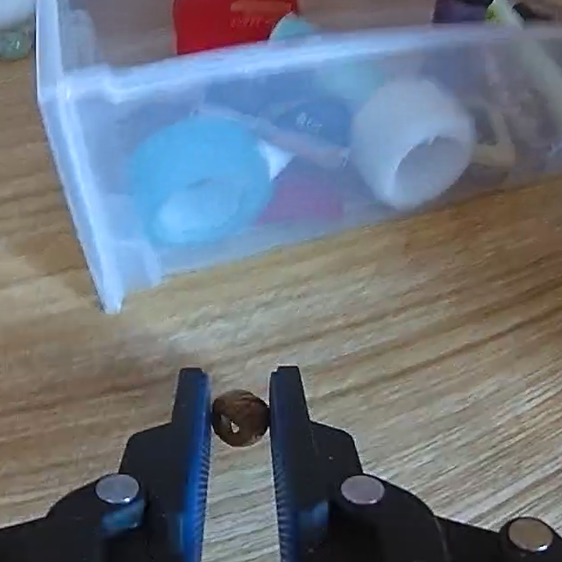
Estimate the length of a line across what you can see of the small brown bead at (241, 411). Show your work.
True span ≈ 1.4 cm
Endpoints: (241, 390), (241, 447)
Span in the image = 447 - 390 = 57 px
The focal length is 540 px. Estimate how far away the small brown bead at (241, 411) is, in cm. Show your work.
Depth = focal length · true span / span in the image = 540 · 1.4 / 57 = 13.3 cm
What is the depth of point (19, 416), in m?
0.137
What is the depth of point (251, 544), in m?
0.117
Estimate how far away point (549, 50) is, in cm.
13.5
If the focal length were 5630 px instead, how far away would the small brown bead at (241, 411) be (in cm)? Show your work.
Depth = focal length · true span / span in the image = 5630 · 1.4 / 57 = 138.3 cm
